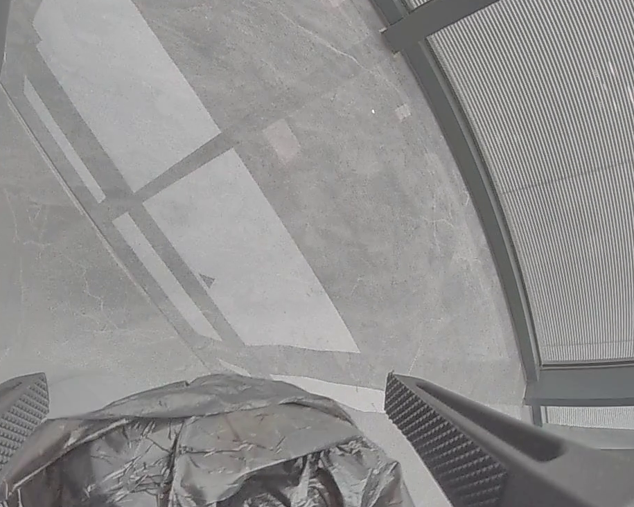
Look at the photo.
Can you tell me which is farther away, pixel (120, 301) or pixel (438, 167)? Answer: pixel (438, 167)
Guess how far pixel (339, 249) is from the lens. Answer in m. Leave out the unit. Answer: 0.567
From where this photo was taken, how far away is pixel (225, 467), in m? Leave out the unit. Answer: 0.090
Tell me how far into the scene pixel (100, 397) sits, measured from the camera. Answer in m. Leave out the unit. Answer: 0.284
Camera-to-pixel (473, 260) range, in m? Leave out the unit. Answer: 1.044
